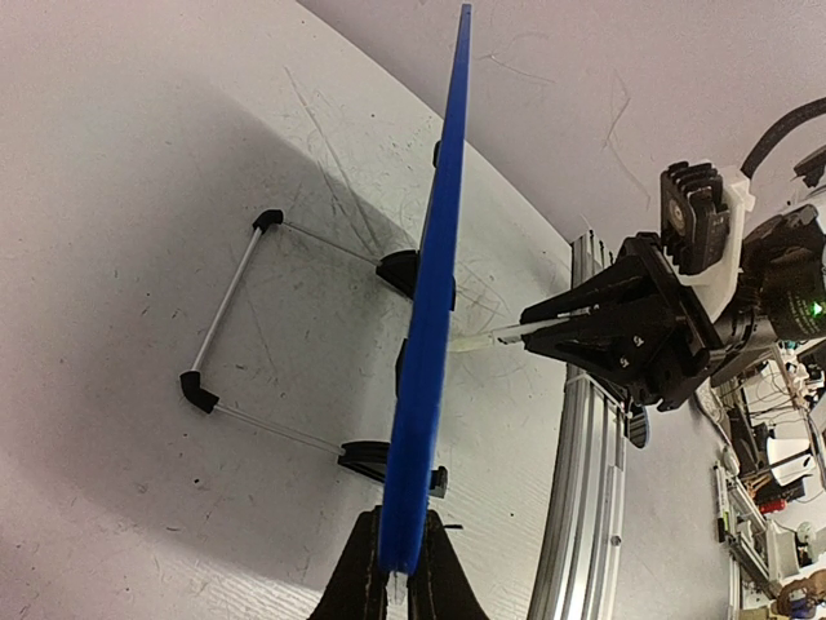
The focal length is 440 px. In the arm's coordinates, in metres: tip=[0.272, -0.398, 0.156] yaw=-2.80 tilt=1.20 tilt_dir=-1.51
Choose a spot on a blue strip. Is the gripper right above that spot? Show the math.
Blue strip: at (417, 406)
Where the gripper would land: (232, 550)
Offset right in the picture ≈ -0.028 m (as if seen from straight overhead; perspective puts the point's pixel right of the landing spot)
Offset up in the picture ≈ 0.008 m
Picture right, in the arm's axes = (cos(yaw), sin(yaw)) = (cos(-2.80), sin(-2.80)) = (-0.942, -0.335)
Picture up, in the arm's axes = (-sin(yaw), cos(yaw)) = (0.335, -0.942)
Move = offset right × picture right + offset up × picture up = -0.028 × (-0.942, -0.335) + 0.008 × (0.335, -0.942) = (0.029, 0.002) m
Goal = tip + move = (0.272, -0.398) + (0.029, 0.002) = (0.301, -0.396) m
Length of the move = √(0.029² + 0.002²) = 0.029 m
Lined up (within 0.02 m)? 0.029 ≥ 0.02, so no
